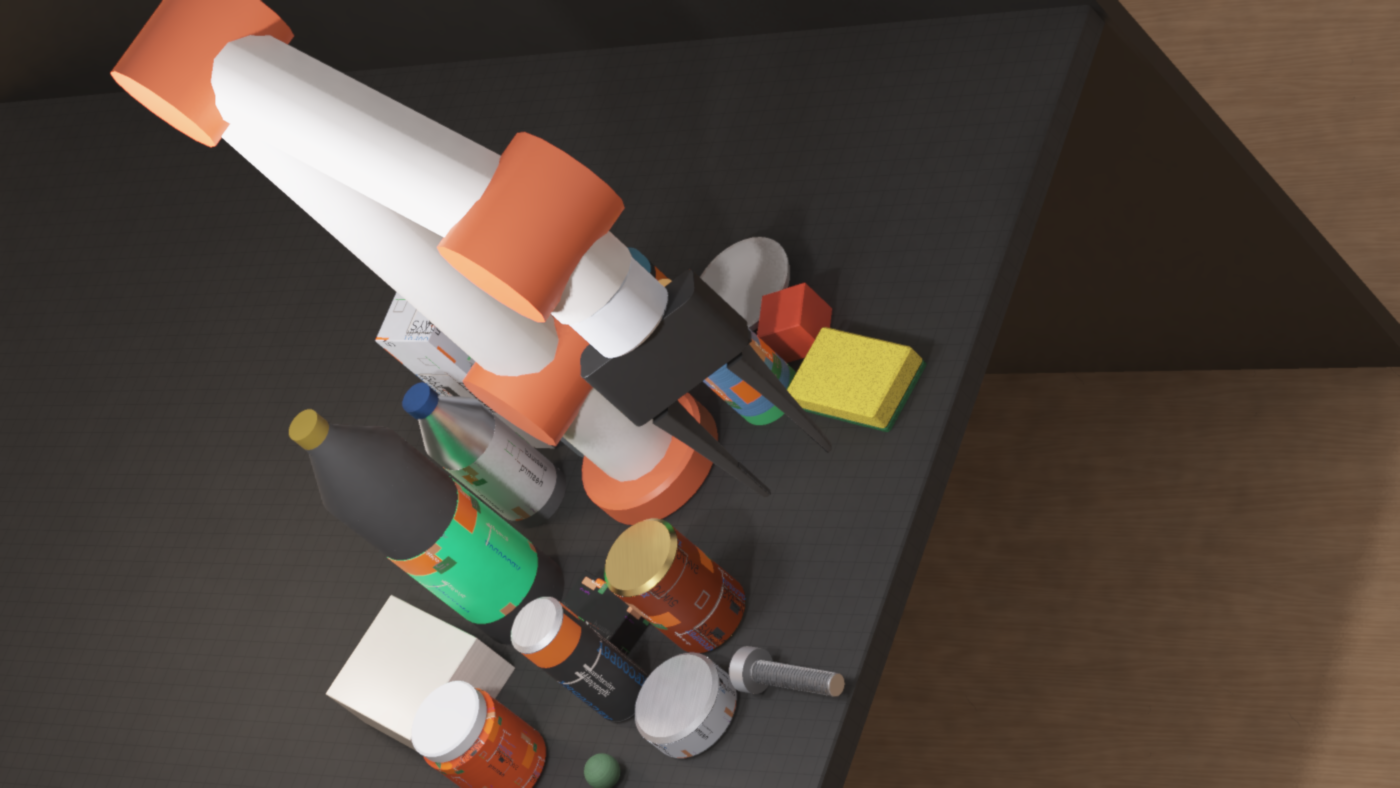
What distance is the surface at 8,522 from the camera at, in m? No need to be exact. That's 4.0 m.
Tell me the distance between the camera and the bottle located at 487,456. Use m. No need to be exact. It's 3.5 m away.
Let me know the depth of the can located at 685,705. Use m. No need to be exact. Around 3.3 m.
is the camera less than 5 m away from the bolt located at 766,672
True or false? true
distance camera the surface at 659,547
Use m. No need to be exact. About 3.3 m.
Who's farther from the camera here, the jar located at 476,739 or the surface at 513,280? The jar located at 476,739 sits farther back.
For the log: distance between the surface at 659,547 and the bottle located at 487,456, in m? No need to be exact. About 0.3 m apart.
